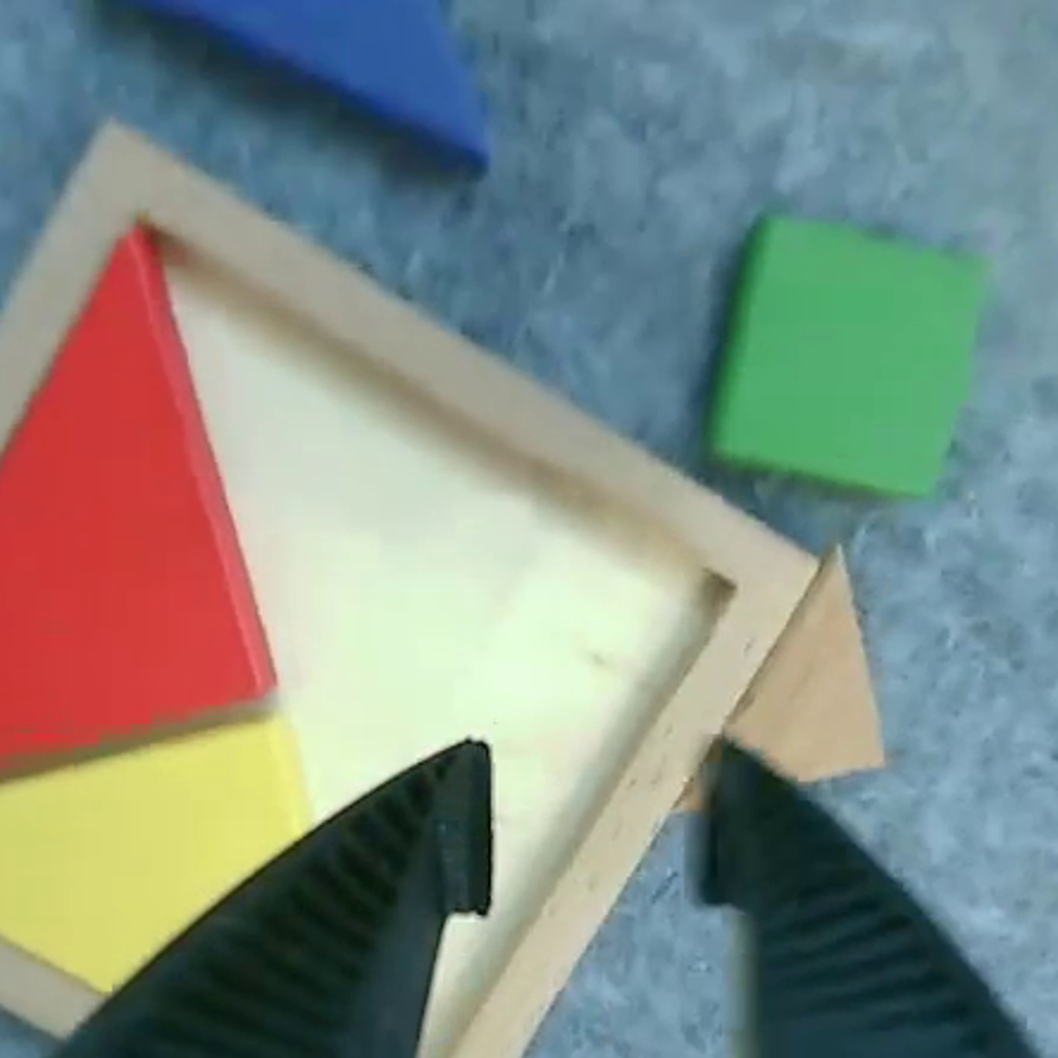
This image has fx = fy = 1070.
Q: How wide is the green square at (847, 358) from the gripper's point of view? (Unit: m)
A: 0.036 metres
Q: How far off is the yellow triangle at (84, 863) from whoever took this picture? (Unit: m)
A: Estimated at 0.159 metres.
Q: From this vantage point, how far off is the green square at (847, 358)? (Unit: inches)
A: It's roughly 6.2 inches from the lens.
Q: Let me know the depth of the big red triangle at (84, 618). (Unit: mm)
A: It's about 155 millimetres away.
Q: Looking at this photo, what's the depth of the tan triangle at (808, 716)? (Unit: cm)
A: Its depth is about 16.5 centimetres.
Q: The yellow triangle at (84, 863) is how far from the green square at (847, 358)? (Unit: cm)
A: Looks like 13.4 centimetres.
